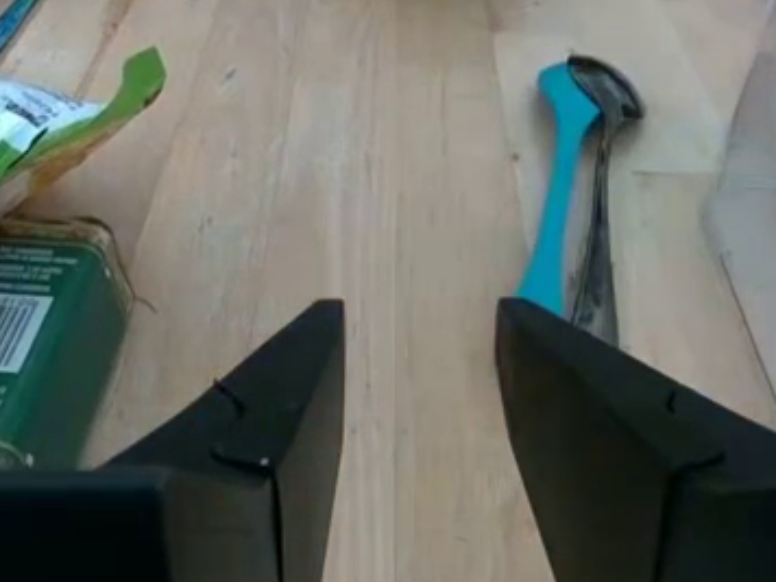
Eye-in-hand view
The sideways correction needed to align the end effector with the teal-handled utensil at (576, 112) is 83 mm right.
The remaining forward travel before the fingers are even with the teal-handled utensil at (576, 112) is 192 mm.
